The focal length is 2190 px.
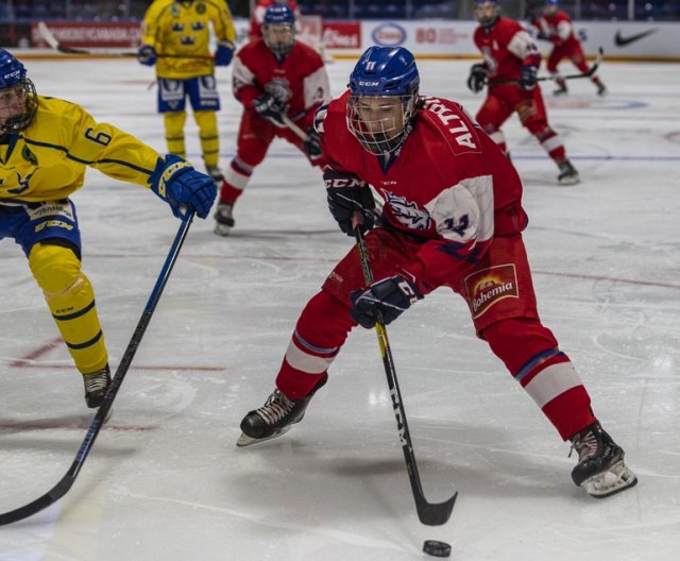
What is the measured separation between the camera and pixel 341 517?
176 inches

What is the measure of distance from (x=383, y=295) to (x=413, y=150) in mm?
357

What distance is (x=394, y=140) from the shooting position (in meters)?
4.65

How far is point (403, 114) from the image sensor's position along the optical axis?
15.1ft

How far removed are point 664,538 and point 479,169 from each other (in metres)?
0.86

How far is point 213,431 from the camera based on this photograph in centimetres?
542

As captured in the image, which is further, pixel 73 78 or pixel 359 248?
pixel 73 78

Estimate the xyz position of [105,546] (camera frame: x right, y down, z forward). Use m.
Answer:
(-0.45, 0.51, 4.20)

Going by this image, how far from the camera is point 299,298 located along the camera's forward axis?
8.00m

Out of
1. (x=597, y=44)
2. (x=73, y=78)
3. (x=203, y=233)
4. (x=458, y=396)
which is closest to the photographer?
(x=458, y=396)

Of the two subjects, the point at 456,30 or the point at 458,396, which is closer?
the point at 458,396

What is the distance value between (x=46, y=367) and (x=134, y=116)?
12.0 meters

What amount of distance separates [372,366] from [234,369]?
1.33 feet

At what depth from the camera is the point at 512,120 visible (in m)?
18.3

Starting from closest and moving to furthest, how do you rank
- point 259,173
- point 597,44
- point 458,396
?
point 458,396 → point 259,173 → point 597,44

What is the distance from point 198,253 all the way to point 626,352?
3.11 meters

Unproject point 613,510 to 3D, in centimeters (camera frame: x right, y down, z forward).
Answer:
(56, 47, 452)

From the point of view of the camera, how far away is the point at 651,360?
255 inches

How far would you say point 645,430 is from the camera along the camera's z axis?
212 inches

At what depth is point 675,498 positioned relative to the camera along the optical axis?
462 cm

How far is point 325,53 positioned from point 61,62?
12.2 feet

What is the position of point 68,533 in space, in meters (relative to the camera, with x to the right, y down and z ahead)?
(-0.54, 0.50, 4.32)

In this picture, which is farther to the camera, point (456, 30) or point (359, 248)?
point (456, 30)
